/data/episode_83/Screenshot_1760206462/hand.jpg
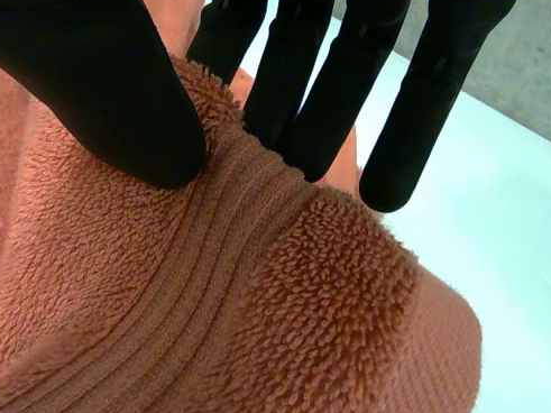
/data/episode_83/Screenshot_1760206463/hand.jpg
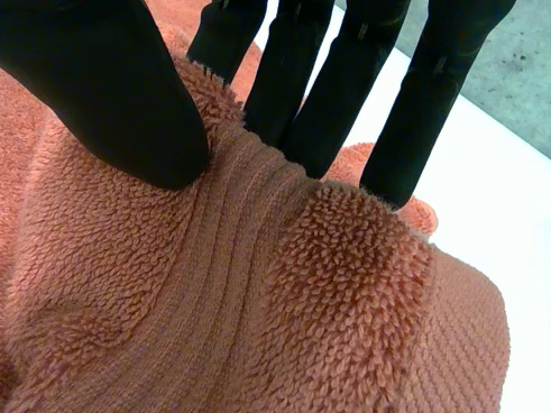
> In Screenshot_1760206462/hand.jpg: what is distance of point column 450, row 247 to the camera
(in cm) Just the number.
27.7
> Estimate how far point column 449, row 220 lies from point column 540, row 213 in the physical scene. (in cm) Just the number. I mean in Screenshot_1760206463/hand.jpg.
14.3
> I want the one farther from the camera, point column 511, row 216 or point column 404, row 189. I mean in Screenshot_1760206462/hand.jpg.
point column 511, row 216
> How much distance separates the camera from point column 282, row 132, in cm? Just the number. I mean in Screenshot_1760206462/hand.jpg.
14.3
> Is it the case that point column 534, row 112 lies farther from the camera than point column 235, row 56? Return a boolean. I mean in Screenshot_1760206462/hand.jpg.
true
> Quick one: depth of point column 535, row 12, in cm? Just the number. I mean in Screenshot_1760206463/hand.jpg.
55.1
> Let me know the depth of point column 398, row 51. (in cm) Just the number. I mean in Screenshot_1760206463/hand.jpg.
65.0
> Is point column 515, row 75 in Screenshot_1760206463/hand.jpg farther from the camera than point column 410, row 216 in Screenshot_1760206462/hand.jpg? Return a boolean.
true
